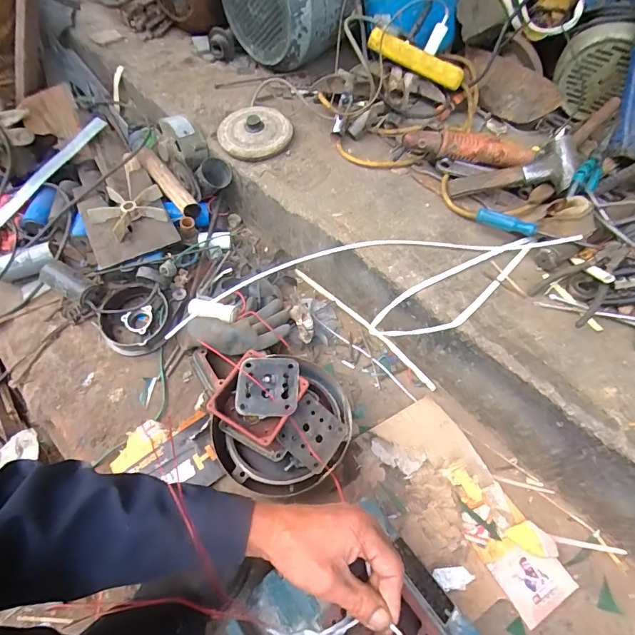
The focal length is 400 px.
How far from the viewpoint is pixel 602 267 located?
1.904ft

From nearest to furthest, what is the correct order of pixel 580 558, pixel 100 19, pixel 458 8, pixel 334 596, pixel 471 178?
pixel 334 596 → pixel 580 558 → pixel 471 178 → pixel 458 8 → pixel 100 19

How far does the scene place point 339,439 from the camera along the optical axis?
1.880 ft

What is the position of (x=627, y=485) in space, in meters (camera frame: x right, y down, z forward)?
(0.388, 0.210, 0.506)

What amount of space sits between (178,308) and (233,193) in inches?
10.95

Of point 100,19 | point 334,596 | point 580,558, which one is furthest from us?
point 100,19

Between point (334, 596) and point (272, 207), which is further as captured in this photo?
point (272, 207)

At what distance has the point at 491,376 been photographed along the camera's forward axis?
580mm

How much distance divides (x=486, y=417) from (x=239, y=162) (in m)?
0.65

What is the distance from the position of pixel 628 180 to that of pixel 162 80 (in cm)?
101.7

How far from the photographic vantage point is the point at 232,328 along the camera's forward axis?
684 millimetres

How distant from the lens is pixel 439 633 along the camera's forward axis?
36.8 centimetres

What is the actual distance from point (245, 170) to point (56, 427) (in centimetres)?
57.9

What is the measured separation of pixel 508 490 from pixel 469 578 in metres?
0.14

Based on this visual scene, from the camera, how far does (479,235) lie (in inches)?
25.93

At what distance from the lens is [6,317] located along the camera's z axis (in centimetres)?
79.0

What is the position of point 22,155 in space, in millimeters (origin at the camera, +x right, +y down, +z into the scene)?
(-704, -387, 966)

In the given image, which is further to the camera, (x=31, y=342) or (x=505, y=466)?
(x=31, y=342)

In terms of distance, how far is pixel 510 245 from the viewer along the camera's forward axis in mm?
649

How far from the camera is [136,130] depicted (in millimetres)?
1013

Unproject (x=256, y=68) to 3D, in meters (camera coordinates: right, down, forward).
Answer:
(-0.142, -0.577, 0.940)

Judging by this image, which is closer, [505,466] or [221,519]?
[221,519]

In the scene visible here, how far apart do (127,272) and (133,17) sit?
0.89 metres
